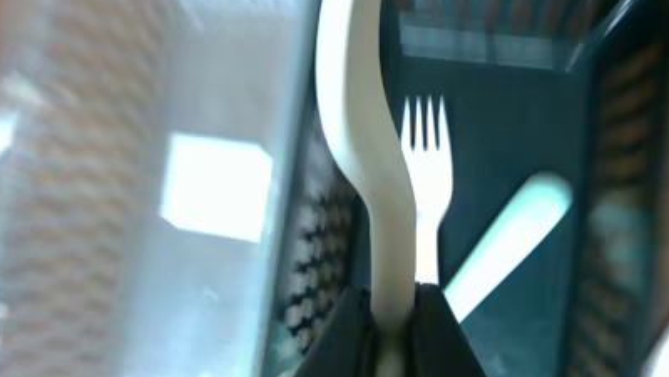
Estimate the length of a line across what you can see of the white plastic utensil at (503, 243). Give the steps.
True span ~ 2.1 cm
Opposite edges: (487, 230), (523, 260)
Span in pixels = sqrt((523 - 487)**2 + (260 - 230)**2) = 47 px
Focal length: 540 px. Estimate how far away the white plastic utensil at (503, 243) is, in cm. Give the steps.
Depth = focal length * true span / span in pixels = 540 * 2.1 / 47 = 24.1 cm
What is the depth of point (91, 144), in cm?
30.6
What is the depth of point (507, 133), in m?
0.261
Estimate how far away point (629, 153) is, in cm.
24.0
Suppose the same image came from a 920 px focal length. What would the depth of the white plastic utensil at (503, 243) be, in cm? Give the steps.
Depth = focal length * true span / span in pixels = 920 * 2.1 / 47 = 41.1 cm
